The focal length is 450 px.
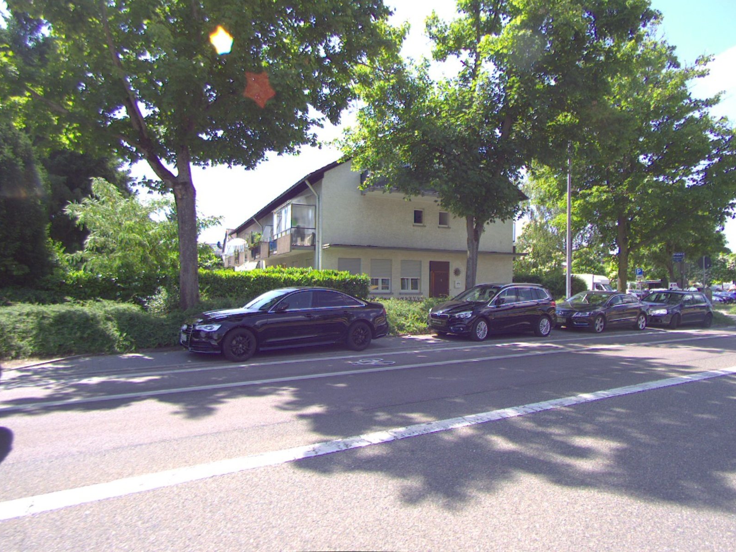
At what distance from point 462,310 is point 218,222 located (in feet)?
28.9

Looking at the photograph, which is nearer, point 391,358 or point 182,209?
point 391,358

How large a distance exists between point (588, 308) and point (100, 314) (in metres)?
15.0

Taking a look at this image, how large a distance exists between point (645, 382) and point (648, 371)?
42.7 inches

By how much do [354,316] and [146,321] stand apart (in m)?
4.98

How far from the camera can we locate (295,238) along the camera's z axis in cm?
2497

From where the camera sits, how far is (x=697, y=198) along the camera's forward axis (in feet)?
70.3

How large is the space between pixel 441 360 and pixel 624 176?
1602 centimetres

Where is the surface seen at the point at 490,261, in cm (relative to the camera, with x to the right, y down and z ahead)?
(716, -85, 2693)

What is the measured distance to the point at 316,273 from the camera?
57.9 feet

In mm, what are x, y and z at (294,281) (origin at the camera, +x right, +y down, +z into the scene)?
(-2807, 193, 16991)

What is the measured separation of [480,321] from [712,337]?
6.59m

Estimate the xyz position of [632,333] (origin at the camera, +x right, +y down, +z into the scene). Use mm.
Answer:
(8383, 1751, 14685)

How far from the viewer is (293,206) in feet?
88.5

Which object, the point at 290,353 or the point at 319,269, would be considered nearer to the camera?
the point at 290,353

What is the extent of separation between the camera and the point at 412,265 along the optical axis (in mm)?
24868

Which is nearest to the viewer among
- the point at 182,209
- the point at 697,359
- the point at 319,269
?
the point at 697,359

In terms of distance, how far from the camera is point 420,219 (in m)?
25.1

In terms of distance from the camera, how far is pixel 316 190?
75.1 ft

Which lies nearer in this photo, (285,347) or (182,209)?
(285,347)

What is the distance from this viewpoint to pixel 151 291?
46.7 feet

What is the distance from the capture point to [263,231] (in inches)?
1232

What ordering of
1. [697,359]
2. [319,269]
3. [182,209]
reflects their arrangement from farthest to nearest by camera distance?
[319,269] → [182,209] → [697,359]
